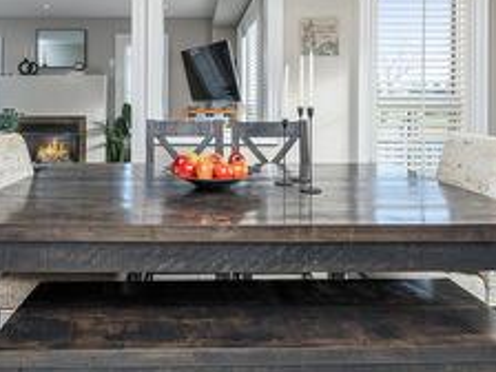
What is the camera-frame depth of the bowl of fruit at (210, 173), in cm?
217.2
